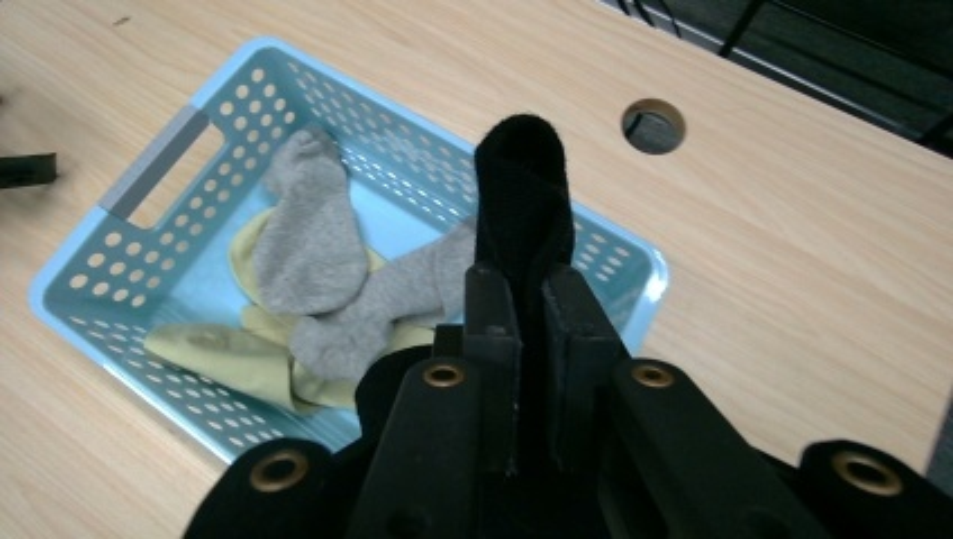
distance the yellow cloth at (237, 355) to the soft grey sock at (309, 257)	7.9 centimeters.
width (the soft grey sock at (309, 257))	6.0 centimeters.
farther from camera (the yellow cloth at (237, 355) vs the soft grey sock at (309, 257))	The soft grey sock.
